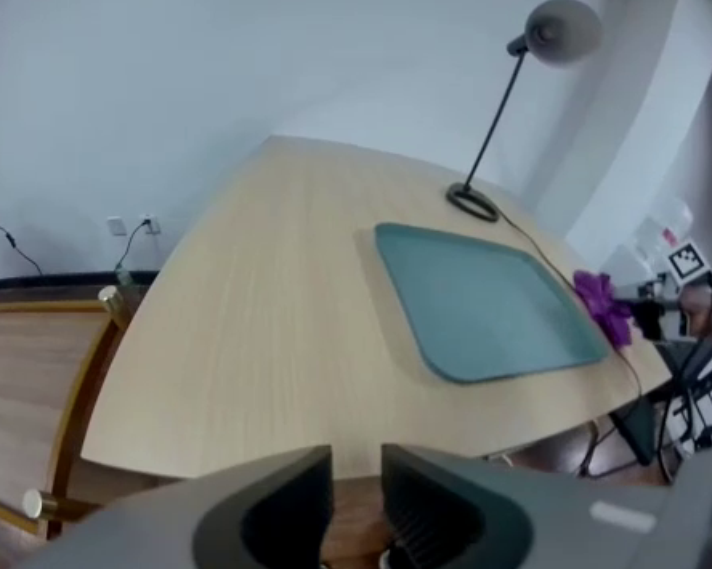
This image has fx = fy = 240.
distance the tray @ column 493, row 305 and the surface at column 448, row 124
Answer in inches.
32.0 inches
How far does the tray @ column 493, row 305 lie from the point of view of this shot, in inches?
10.5 inches
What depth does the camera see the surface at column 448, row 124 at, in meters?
0.791 meters
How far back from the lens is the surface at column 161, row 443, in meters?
0.085 meters
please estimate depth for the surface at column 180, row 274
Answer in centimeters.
17.5 centimeters
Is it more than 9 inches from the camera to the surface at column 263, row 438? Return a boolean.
False
